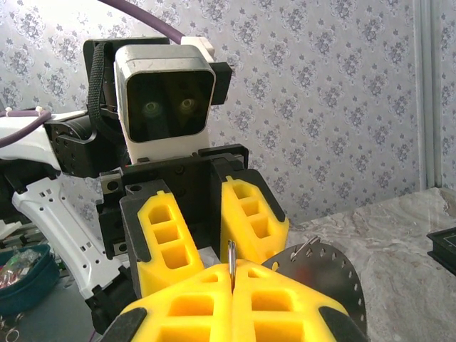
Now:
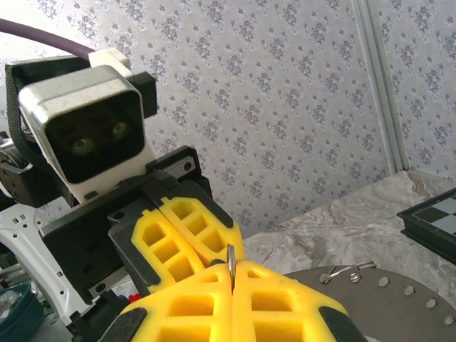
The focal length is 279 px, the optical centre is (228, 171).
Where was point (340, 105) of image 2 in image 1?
[380, 111]
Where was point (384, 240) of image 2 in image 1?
[408, 259]
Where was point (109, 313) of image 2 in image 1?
[127, 289]
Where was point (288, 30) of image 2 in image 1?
[339, 24]
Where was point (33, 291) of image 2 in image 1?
[51, 252]
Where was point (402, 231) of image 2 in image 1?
[428, 253]
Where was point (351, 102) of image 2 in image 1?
[392, 108]
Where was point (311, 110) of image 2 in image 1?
[349, 111]
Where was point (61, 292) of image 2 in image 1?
[84, 266]
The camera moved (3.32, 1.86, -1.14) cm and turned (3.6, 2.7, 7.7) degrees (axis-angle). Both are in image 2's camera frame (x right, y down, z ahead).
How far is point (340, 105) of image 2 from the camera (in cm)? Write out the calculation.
Same point in image 1: (380, 111)
Lens distortion: small
Corrected for the turn = (380, 111) rotated by (-3.6, -2.7, -7.7) degrees = (354, 112)
Shift in x = 354 - 340 = 14 px
Pixels from centre = 354 - 228 = 126 px
Depth = (focal length * move right - pixels from centre * move ahead) / shift = (279 * 3.32 - 126 * (-1.14)) / 14 = (926.28 - (-143.64)) / 14 = 1069.92 / 14 = 76.4 cm
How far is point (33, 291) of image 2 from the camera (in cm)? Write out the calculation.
Same point in image 1: (51, 252)
Lens distortion: small
Corrected for the turn = (51, 252) rotated by (-3.6, -2.7, -7.7) degrees = (42, 300)
Shift in x = 42 - 33 = 9 px, too small to triangulate
Depth by eye: about 72.7 cm
